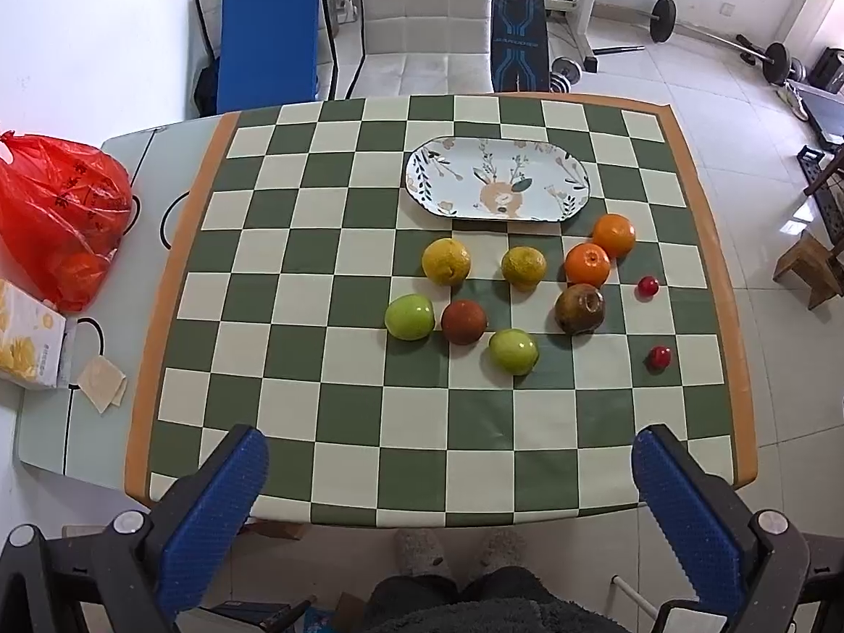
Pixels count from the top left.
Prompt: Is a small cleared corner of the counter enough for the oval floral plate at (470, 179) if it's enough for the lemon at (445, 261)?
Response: no

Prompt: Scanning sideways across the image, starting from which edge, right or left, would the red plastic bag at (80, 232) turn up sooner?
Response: left

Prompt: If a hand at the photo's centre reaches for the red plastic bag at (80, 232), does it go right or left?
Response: left

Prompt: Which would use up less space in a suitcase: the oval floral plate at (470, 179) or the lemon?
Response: the lemon

